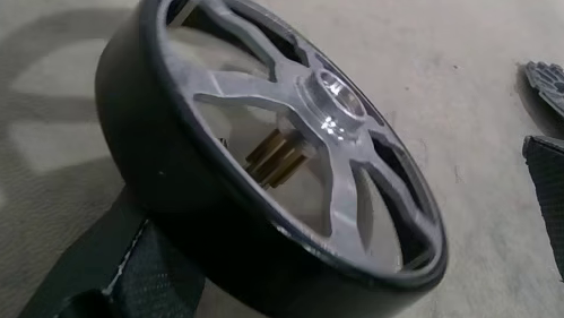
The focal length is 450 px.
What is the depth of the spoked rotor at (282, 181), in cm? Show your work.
True size: about 6.7 cm
Opposite edges: (126, 25), (405, 304)
Apparent size = sqrt((405 - 126)^2 + (304 - 25)^2) = 395 px
Distance = focal length * true size / apparent size = 450 * 6.7 / 395 = 7.6 cm
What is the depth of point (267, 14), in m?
0.11
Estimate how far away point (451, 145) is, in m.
0.18
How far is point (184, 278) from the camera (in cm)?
7.7
